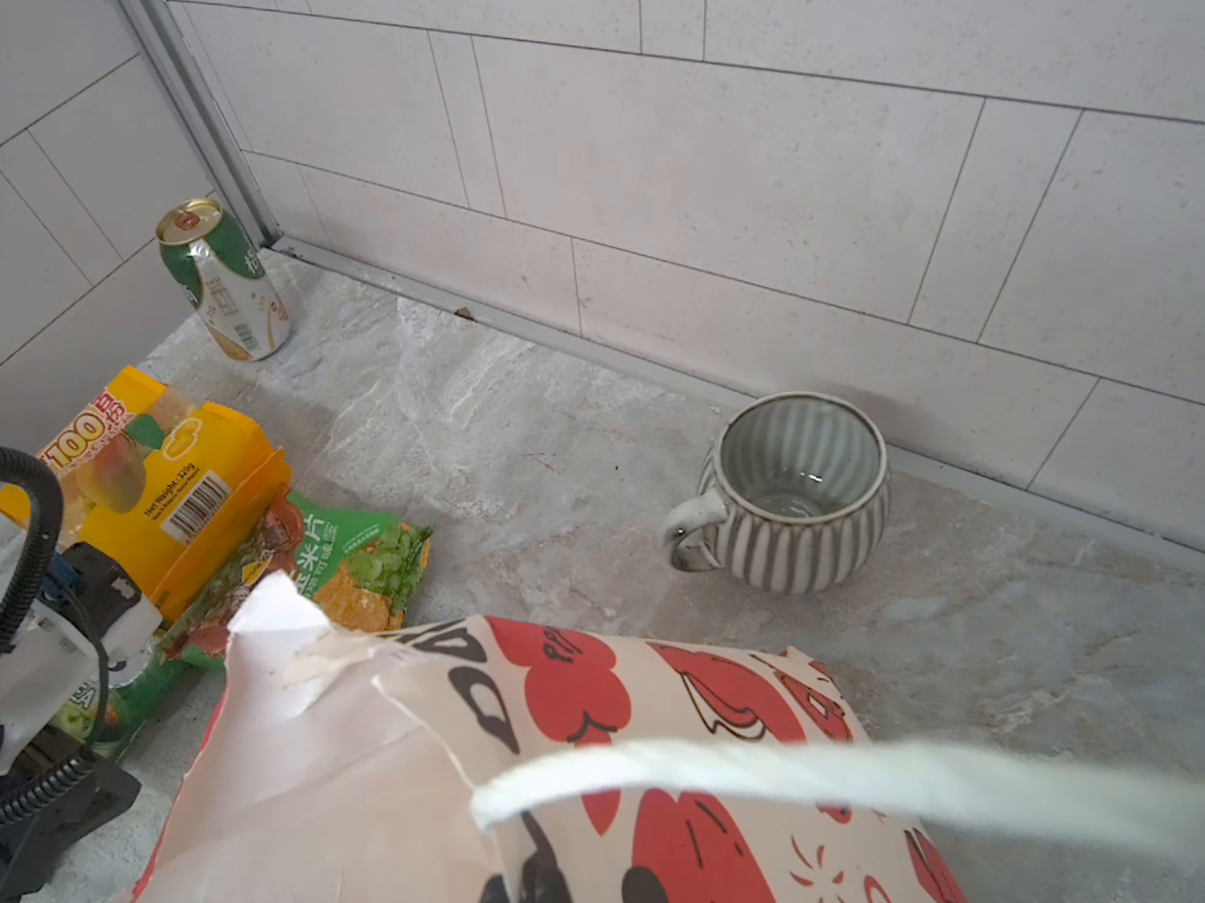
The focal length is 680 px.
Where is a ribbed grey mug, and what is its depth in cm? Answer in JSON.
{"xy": [795, 492], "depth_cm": 42.2}
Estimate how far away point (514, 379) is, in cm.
53.6
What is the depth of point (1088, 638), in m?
0.360
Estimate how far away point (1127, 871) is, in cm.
30.6
